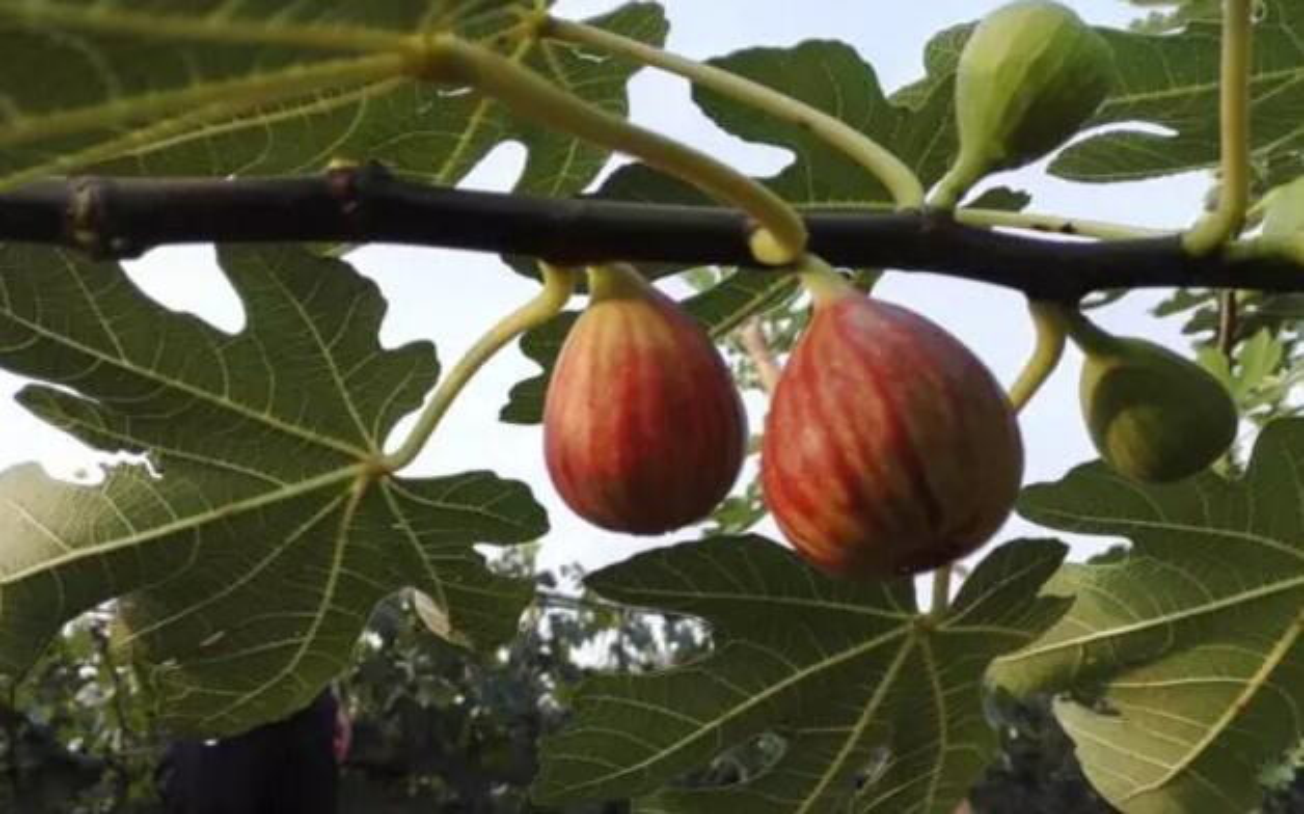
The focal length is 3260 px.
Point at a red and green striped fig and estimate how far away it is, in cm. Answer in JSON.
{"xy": [887, 441], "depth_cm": 58.4}
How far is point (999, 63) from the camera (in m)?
0.637
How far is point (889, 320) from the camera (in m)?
0.596
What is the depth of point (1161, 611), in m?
0.812
